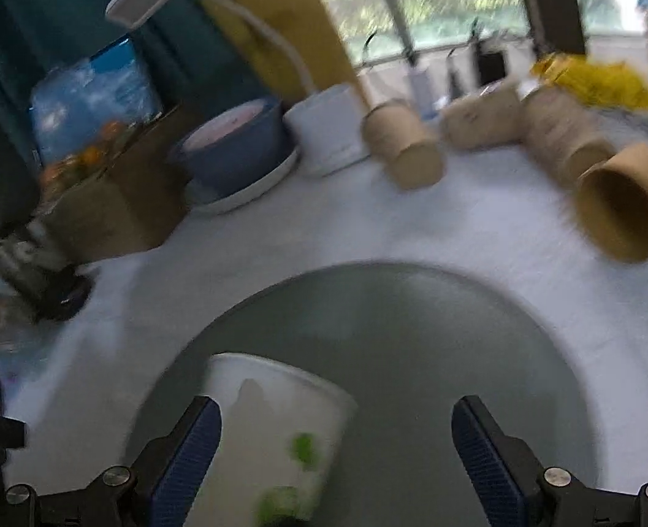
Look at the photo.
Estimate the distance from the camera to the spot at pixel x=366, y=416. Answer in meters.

roughly 0.197 m

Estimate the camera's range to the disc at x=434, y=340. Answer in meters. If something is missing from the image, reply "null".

roughly 0.219 m

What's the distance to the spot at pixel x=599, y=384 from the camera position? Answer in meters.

roughly 0.152 m

